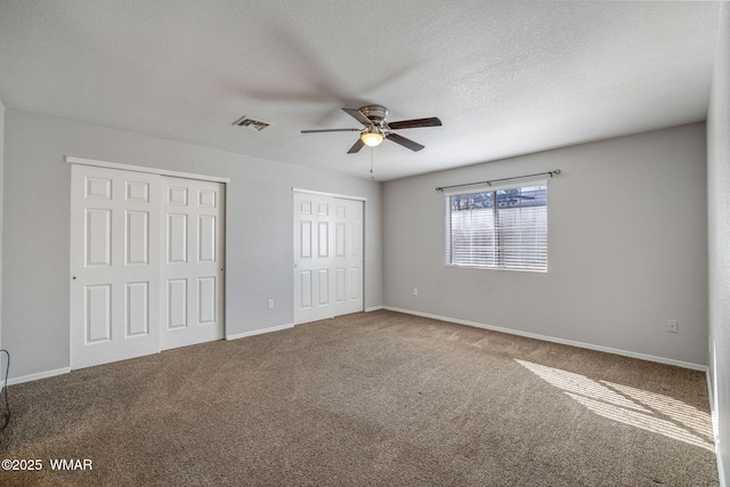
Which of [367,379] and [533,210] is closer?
[367,379]

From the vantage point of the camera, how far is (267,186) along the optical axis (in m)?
4.84

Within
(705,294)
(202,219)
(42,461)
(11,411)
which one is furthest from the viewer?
(202,219)

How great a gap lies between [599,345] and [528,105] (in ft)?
9.67

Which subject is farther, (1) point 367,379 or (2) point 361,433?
(1) point 367,379

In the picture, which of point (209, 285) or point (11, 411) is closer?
point (11, 411)

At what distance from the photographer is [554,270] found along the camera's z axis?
14.1 ft

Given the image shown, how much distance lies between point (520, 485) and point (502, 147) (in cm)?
363

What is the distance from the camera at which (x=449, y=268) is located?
5430 mm

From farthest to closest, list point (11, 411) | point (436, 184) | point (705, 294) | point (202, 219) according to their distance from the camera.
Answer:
point (436, 184)
point (202, 219)
point (705, 294)
point (11, 411)

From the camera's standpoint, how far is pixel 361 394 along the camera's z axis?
2824 millimetres

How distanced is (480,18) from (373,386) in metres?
2.84

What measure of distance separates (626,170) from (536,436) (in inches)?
125

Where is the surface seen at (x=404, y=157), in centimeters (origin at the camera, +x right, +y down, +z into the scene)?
(55, -120, 462)

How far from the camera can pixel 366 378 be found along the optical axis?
3170 mm

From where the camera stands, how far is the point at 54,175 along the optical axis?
128 inches

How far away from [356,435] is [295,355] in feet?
5.75

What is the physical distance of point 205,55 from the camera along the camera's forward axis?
220cm

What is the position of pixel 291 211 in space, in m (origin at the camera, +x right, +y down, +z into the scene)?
(-1.13, -0.49, 5.09)

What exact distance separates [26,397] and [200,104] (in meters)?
2.85

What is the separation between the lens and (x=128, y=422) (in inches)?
93.0

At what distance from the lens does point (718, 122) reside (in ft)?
6.79

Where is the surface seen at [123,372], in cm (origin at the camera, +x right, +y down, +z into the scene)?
(-239, 128, 328)
